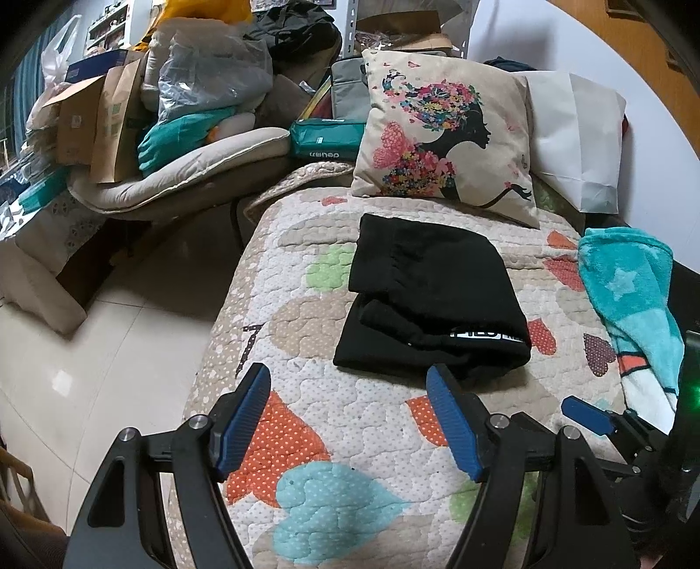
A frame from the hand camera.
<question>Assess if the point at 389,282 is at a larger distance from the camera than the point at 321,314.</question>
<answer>No</answer>
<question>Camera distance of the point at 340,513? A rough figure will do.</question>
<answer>14 centimeters</answer>
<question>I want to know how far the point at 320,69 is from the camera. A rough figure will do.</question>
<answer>70 centimeters</answer>
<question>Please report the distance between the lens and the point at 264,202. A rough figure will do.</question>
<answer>48 centimeters</answer>
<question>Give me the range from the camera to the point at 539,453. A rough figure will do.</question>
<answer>6 centimeters</answer>
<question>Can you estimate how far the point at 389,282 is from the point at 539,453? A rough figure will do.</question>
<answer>19 centimeters</answer>
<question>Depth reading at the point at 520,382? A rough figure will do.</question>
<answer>23 centimeters</answer>
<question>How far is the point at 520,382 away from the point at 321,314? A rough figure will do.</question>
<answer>22 centimeters</answer>
